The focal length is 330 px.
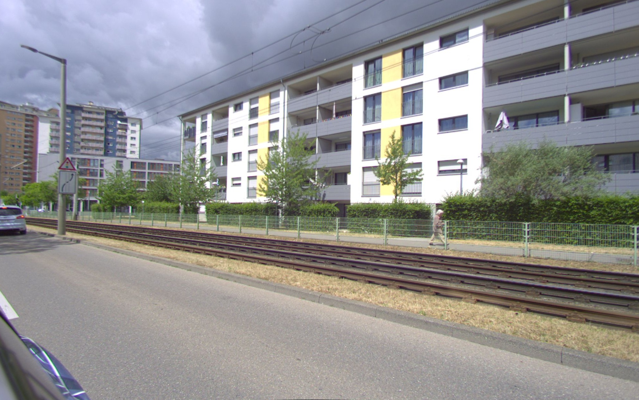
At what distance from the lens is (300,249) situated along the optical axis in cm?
1284

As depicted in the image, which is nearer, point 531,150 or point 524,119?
point 531,150

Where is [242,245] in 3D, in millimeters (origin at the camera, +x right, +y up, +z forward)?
(-3234, -2022, 14909)

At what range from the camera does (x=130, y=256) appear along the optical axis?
9.72 meters

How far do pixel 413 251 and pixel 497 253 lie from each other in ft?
8.90

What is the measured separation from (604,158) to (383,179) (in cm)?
1202

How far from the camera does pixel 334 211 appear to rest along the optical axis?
2237 cm

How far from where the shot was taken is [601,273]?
26.8 ft

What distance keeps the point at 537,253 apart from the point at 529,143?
7.97m

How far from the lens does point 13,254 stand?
10445 mm

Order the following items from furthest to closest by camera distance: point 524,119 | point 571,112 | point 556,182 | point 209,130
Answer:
1. point 209,130
2. point 524,119
3. point 571,112
4. point 556,182

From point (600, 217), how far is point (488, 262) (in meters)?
7.41

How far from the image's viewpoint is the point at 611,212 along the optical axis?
43.2 feet

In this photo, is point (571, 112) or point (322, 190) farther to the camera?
point (322, 190)

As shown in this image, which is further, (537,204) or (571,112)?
(571,112)

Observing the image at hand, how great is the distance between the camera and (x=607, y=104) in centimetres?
1823

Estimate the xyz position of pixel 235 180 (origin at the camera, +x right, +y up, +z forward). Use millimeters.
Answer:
(-8942, 2043, 37403)

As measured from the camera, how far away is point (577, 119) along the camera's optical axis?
1787 cm

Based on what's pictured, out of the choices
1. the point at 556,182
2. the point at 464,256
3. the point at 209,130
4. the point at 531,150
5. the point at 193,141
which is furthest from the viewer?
the point at 193,141

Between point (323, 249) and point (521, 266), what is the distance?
6996 mm

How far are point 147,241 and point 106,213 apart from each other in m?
25.9

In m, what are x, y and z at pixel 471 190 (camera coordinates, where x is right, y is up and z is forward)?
(9.70, 0.49, 20.53)

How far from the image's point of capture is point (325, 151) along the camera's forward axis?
30.1 meters
